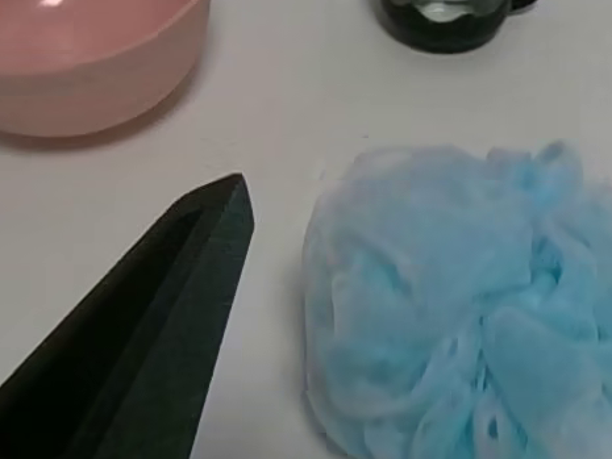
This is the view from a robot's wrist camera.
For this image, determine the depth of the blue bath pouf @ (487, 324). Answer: 25.2 centimeters.
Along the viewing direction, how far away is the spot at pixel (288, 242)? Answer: 40.1 centimeters.
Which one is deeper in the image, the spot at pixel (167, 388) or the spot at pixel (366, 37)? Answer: The spot at pixel (366, 37).
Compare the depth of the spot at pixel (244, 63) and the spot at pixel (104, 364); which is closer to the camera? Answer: The spot at pixel (104, 364).
